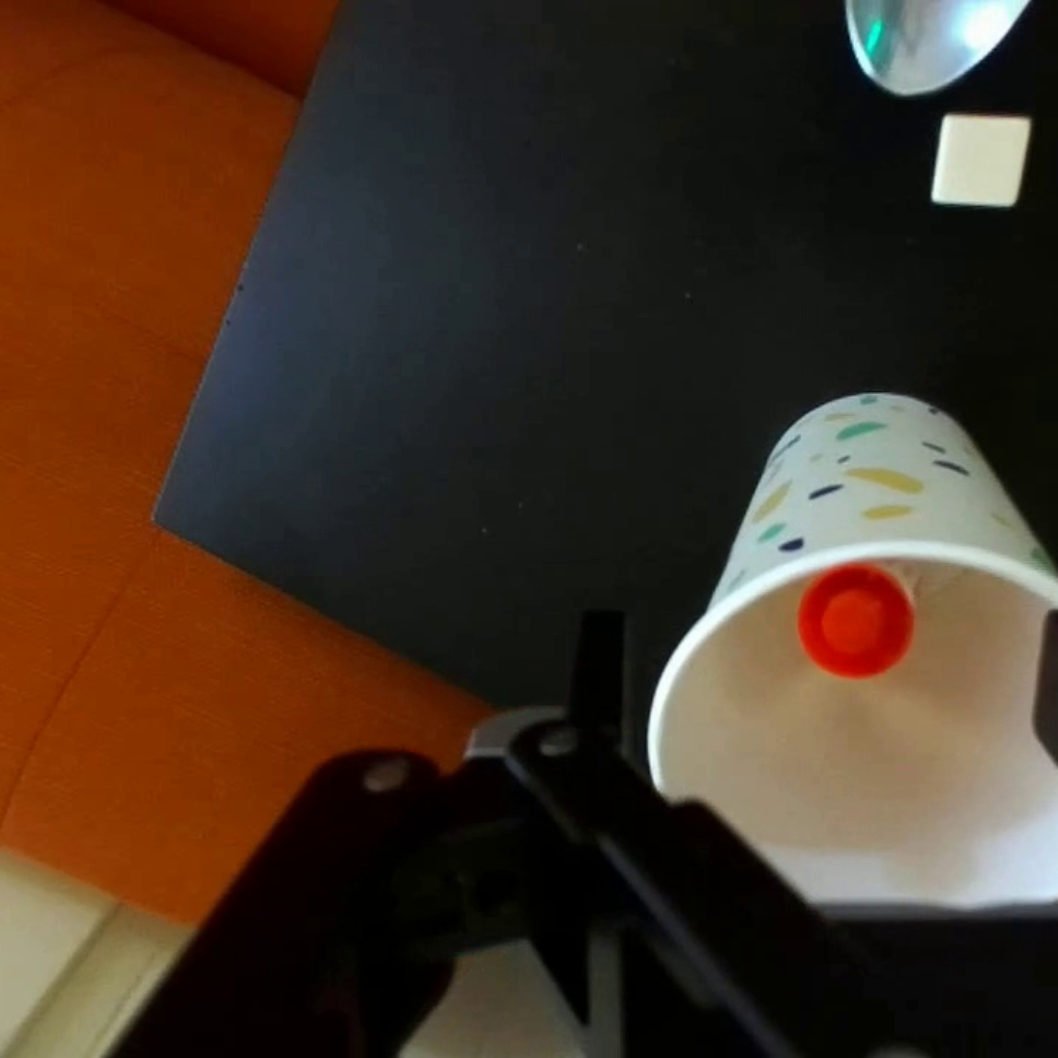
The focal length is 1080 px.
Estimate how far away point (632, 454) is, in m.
0.29
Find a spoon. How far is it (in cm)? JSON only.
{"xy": [907, 60], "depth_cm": 21.9}
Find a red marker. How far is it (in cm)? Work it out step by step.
Location: (854, 607)
Edges: (798, 621), (913, 621)
Span in pixels = 913 - 798 = 115 px
True span ≈ 1.8 cm
Depth = focal length × true span / span in pixels = 1080 × 1.8 / 115 = 16.9 cm
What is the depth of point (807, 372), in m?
0.27
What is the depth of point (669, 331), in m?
0.27
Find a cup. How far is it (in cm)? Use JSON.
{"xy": [880, 776], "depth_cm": 23.8}
